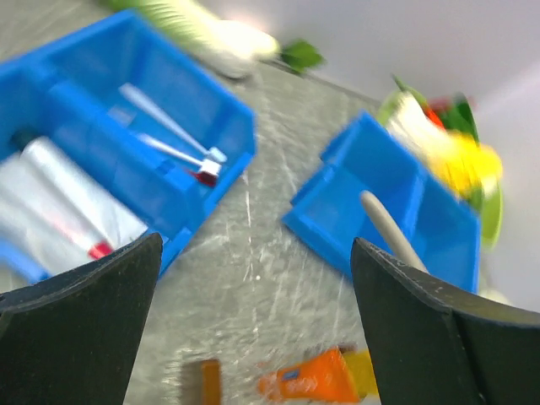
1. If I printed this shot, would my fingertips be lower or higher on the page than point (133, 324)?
higher
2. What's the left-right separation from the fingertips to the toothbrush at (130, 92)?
left by 20.0 centimetres
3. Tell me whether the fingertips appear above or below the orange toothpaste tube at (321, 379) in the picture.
above
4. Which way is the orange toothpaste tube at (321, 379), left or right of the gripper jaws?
right
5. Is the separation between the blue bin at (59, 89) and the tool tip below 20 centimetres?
no
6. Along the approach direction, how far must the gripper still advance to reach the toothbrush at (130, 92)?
roughly 34.5 centimetres
